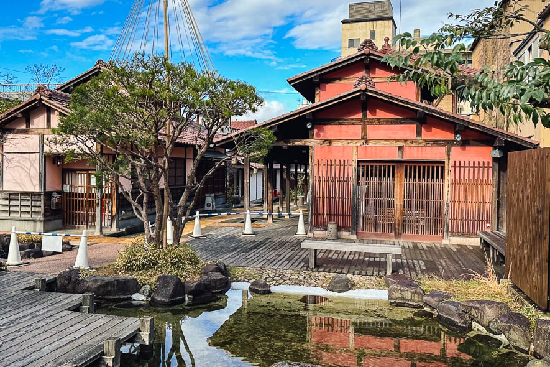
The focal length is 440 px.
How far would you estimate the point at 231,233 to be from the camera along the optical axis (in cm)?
1517

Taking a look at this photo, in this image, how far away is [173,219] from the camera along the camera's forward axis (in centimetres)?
1004

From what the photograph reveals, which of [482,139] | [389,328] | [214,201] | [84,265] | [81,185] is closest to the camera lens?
[389,328]

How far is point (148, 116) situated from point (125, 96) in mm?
699

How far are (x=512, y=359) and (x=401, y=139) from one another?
26.7 ft

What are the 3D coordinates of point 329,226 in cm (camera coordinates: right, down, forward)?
(164, 130, 1347)

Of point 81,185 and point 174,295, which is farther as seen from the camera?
point 81,185

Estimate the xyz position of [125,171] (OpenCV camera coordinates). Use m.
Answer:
(-4.15, -0.34, 11.92)

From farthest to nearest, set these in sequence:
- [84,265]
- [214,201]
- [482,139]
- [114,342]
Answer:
[214,201]
[482,139]
[84,265]
[114,342]

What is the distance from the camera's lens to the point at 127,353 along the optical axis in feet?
21.0

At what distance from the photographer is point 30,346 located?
217 inches

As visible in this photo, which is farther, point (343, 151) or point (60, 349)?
point (343, 151)

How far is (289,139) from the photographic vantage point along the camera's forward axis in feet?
47.5

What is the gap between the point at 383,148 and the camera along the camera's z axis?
45.0ft

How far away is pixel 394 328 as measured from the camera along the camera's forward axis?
750cm

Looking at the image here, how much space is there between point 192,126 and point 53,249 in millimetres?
11898

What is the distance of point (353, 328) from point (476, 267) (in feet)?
14.3

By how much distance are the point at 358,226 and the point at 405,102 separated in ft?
13.0

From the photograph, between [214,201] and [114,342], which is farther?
[214,201]

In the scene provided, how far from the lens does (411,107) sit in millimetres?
12887

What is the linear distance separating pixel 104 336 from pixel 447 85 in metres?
5.52

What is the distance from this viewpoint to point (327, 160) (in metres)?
14.0

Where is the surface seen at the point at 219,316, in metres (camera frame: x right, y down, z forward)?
(-1.02, 2.40, 7.91)
